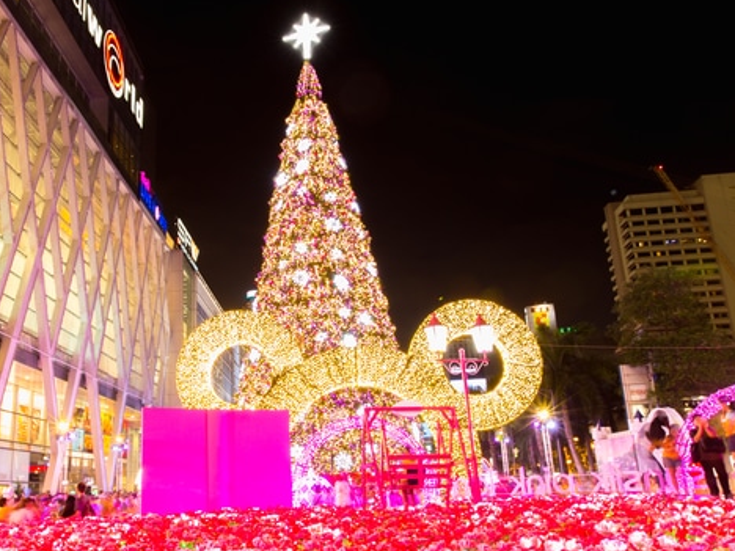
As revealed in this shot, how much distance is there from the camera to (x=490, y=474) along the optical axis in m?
21.4

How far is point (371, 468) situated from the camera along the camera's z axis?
14.7m

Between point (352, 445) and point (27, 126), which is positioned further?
point (27, 126)

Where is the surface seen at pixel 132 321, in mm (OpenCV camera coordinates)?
(-14960, 2912, 42463)

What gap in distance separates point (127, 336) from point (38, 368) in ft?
32.2

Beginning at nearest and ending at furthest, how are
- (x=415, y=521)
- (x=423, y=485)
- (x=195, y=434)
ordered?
(x=415, y=521) < (x=195, y=434) < (x=423, y=485)

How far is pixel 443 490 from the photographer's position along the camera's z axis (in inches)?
556

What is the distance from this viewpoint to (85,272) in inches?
1327

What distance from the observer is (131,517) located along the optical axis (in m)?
9.29

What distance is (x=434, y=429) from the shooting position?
19548 mm

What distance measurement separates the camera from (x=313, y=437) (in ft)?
55.4

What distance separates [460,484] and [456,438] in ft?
5.40

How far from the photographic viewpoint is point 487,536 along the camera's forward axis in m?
5.23

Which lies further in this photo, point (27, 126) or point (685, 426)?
point (27, 126)

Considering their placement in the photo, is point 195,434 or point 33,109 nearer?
point 195,434

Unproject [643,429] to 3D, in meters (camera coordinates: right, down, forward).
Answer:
(7.23, 4.17, 19.62)

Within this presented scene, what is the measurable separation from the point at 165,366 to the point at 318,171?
115ft

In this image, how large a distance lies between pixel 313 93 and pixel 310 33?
79.9 inches

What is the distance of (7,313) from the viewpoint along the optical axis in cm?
3169

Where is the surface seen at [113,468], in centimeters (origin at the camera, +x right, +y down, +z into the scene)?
(-1390, 1054, 3618)

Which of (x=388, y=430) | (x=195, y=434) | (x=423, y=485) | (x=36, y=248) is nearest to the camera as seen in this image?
(x=195, y=434)

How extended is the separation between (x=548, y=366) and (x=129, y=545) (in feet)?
162

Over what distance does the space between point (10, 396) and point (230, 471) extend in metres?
25.0
